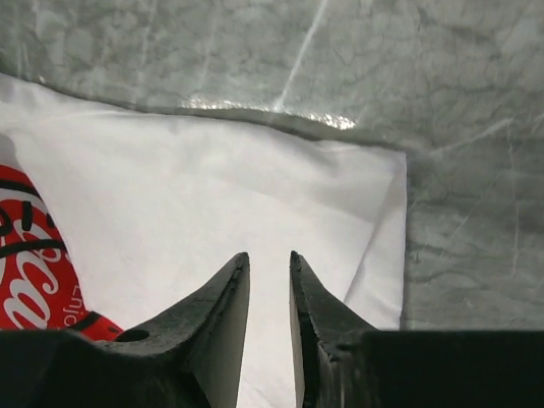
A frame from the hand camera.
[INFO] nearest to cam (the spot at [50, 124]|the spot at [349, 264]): The spot at [349, 264]
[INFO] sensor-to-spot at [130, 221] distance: 261mm
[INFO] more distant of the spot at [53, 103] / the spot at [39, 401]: The spot at [53, 103]
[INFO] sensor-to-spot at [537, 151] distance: 146mm
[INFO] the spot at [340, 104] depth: 171mm
